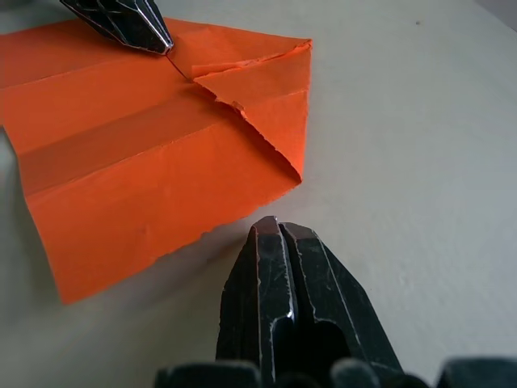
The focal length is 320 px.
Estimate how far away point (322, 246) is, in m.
0.076
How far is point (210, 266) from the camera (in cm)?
9.6
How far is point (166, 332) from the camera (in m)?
0.086
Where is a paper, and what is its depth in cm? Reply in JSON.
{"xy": [146, 151], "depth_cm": 10.9}
